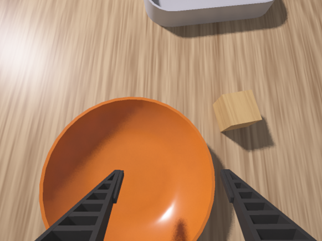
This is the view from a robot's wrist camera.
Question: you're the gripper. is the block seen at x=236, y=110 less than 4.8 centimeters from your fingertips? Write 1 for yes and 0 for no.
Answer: 0

